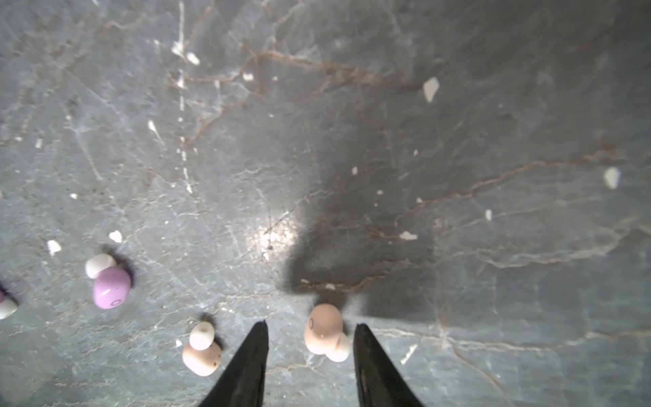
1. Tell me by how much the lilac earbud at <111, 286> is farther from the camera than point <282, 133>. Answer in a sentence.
The lilac earbud at <111, 286> is 0.034 meters farther back.
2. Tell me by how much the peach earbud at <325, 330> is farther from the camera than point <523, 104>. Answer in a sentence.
The peach earbud at <325, 330> is 0.038 meters farther back.
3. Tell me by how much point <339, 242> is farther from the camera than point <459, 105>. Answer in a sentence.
Point <339, 242> is 0.025 meters farther back.
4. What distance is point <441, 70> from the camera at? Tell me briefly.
Close to 0.067 meters.
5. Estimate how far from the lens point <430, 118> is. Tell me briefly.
Estimated at 0.072 meters.
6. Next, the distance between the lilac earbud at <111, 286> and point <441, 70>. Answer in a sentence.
It's about 0.169 meters.
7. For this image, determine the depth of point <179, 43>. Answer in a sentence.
It's about 0.079 meters away.
